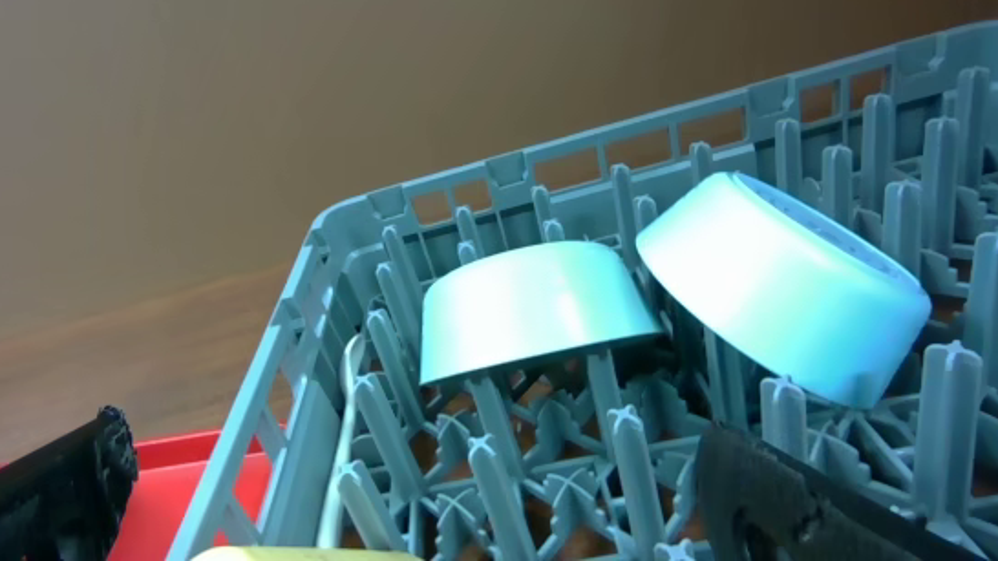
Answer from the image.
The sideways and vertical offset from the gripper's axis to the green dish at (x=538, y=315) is 0.05 m to the right and 0.07 m down.
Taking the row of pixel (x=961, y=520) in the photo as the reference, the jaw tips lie above it.
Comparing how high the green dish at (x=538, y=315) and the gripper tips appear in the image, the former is higher.
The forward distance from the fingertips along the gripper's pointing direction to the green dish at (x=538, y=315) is 0.14 m.
